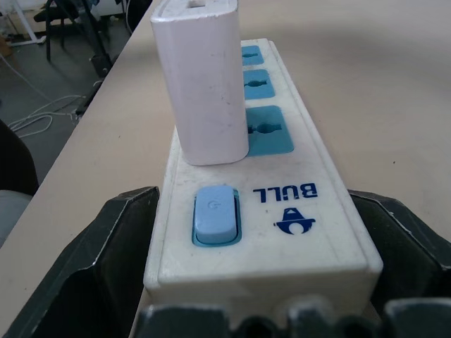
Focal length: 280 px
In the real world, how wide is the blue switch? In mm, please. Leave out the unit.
11

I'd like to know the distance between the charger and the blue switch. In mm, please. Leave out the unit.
35

